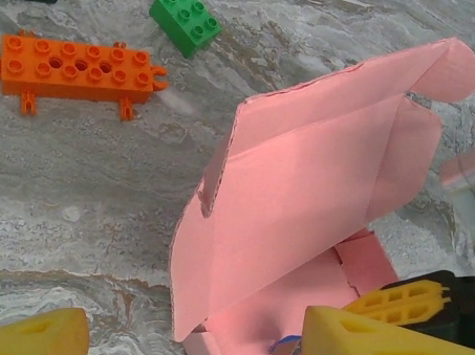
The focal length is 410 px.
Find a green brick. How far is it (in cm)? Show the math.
Location: (186, 19)
Opposite edges: (165, 34), (203, 3)
Size in pixels = √((203 − 165)² + (34 − 3)²) = 49 px
Physical size ≈ 3.8 cm
Distance = focal length × physical size / size in pixels = 410 × 3.8 / 49 = 31.8 cm
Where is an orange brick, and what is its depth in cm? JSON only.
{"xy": [70, 67], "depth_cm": 26.1}
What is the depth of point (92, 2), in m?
0.31
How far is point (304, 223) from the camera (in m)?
0.23
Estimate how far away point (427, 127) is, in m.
0.24
